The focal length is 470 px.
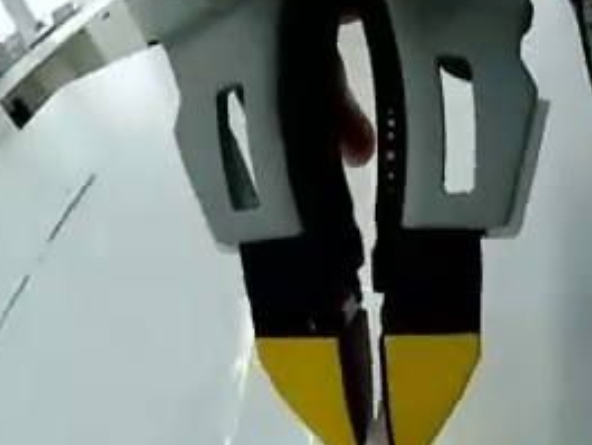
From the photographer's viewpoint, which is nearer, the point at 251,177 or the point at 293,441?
the point at 251,177

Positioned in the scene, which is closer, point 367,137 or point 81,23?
point 367,137

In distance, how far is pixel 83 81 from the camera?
112.7 centimetres

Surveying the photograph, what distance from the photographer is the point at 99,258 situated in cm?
44.2

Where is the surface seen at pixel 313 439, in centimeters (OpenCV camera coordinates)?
(0.7, 11.1, 22.5)

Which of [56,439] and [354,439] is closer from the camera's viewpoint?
[354,439]

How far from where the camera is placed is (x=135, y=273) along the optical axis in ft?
1.294

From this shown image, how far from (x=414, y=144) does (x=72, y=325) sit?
1.267ft

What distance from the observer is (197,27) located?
0.320 feet

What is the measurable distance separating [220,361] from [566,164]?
264 millimetres

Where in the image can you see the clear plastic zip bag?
[356,370]

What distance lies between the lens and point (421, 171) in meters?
0.092

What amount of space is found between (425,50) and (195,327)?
0.272m

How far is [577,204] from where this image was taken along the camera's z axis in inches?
10.07

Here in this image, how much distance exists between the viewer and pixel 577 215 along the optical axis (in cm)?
25.0

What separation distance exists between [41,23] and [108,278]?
580.0cm

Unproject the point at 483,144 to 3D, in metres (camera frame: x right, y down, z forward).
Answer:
(0.036, -0.016, 0.087)

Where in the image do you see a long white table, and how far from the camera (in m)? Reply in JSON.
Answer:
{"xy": [92, 392], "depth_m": 0.317}

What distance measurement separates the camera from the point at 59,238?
52.0 cm
